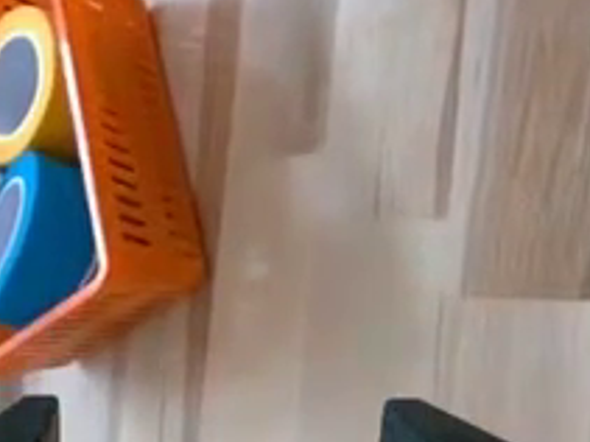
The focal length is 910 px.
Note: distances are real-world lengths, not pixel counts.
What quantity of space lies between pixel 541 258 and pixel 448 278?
2.6 cm

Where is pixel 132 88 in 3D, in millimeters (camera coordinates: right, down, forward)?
(-59, -48, 329)

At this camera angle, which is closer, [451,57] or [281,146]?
[451,57]

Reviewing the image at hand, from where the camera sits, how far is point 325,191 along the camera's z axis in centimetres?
29.2

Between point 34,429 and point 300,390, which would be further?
point 300,390

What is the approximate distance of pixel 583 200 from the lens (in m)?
0.237

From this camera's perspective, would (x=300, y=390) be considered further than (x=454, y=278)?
Yes

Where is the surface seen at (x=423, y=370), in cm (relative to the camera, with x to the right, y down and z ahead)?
(3.4, 4.2, 25.6)

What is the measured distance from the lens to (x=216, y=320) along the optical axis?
0.314 metres

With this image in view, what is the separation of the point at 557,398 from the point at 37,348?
0.174 m

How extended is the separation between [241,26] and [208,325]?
4.21 inches

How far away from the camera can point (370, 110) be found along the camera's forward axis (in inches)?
11.25

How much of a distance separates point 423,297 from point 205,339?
89 mm

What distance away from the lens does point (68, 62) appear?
30.3 cm

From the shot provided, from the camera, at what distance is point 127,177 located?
0.987 feet

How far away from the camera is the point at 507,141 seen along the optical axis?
25.3cm

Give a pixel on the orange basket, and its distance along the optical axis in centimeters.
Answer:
[107, 180], 29.1 centimeters

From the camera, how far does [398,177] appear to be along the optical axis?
27.4cm
